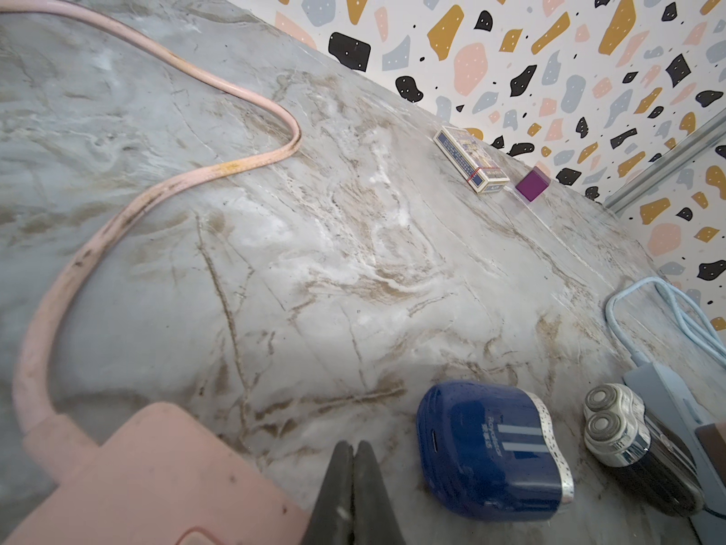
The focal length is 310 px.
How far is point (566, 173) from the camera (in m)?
0.613
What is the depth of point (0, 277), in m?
0.103
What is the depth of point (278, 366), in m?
0.134
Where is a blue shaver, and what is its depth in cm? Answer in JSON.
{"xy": [497, 473], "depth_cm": 12.2}
